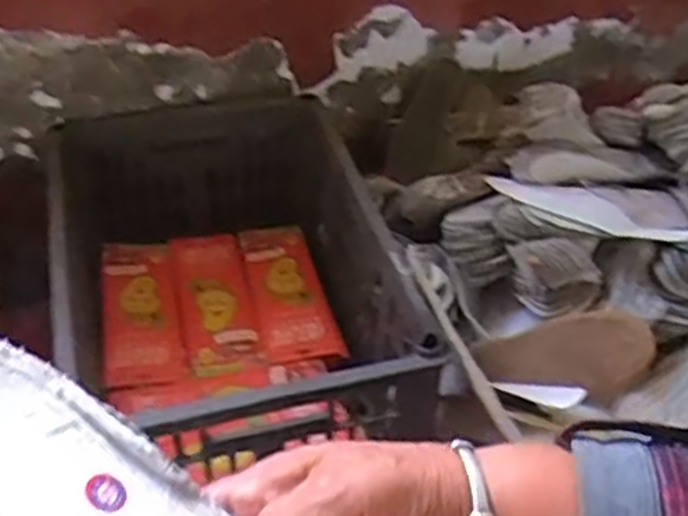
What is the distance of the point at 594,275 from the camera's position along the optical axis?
855 mm

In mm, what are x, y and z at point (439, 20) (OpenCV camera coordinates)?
(145, -363, 1275)

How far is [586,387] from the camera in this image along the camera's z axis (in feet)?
2.730

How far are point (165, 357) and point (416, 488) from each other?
0.737 m

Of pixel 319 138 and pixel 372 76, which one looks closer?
pixel 319 138

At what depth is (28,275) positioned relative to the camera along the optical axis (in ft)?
3.676

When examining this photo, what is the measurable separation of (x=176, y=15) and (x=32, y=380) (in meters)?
0.806

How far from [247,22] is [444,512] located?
2.967 feet

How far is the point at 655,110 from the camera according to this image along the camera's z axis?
928mm

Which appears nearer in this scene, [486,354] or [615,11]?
[486,354]

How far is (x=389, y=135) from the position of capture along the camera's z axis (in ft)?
4.216

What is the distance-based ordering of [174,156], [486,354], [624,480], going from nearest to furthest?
[624,480], [486,354], [174,156]

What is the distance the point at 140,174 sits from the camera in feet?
3.691

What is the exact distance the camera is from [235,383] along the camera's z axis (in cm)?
96.6

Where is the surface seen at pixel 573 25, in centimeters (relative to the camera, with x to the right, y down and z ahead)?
(38.0, -38.5, 138.8)

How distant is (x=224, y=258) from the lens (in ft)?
3.739

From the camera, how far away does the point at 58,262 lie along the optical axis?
2.725ft

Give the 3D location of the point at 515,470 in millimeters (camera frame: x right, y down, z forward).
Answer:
(66, 83, 325)

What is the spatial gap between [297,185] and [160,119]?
20.3 cm

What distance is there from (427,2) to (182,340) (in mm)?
623

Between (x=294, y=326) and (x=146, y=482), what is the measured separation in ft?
2.372

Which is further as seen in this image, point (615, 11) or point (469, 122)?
point (615, 11)

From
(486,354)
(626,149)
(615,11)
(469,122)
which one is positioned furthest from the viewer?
(615,11)
